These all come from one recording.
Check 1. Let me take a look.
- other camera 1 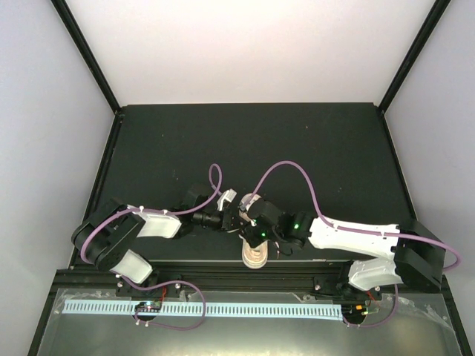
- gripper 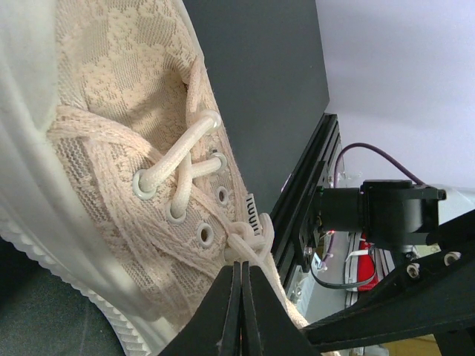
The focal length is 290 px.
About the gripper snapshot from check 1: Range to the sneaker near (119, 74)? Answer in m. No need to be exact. ~0.10 meters
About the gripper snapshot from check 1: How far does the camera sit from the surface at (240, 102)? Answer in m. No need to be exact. ~0.25 meters
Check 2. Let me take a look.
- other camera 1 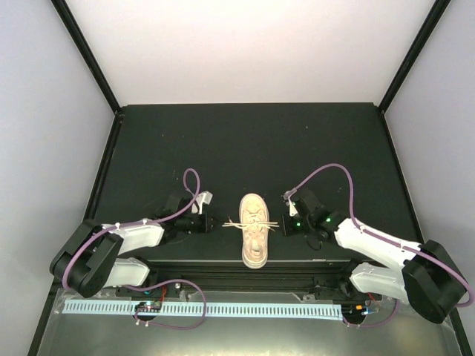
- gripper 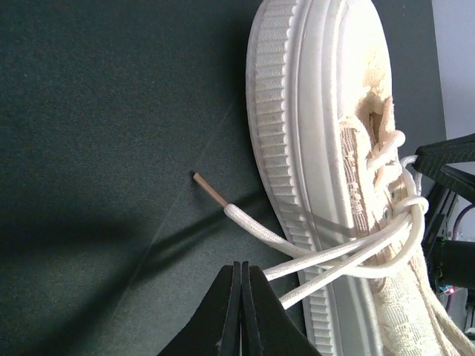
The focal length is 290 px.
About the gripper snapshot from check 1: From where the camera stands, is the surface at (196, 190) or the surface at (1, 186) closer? The surface at (1, 186)
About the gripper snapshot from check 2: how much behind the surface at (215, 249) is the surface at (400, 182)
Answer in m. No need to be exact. ~0.04 meters
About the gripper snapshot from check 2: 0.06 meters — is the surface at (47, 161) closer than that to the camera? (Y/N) N
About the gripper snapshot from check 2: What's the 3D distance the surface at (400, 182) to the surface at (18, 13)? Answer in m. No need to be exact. ~0.18 meters
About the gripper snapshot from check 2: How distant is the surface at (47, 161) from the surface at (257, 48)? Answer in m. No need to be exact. ~0.09 meters
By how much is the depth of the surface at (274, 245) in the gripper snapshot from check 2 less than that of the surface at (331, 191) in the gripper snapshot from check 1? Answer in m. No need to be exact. 0.29 meters
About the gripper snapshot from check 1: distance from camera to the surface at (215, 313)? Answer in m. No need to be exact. ~0.06 meters
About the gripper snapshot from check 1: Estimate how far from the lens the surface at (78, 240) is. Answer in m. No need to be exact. ~0.08 meters
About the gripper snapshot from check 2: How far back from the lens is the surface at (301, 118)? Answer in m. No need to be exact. ~0.12 meters
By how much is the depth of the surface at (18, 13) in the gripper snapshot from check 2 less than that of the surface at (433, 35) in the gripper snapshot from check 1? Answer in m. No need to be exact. 0.43 meters
